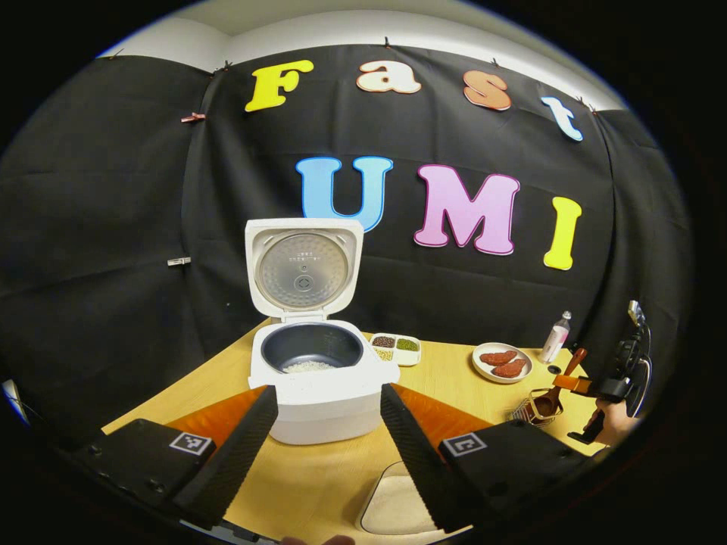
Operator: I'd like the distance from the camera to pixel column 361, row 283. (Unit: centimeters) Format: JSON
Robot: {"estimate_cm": 82.1}
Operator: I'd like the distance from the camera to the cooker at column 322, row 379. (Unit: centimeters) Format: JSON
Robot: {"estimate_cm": 30.6}
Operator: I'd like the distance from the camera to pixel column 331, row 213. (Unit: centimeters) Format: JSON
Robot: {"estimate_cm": 77.5}
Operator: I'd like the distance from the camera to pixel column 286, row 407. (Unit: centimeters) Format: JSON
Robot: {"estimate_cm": 25.2}
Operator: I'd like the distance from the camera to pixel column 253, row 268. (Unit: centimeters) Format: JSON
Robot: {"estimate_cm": 44.3}
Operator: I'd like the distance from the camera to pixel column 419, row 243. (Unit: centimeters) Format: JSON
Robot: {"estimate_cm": 76.1}
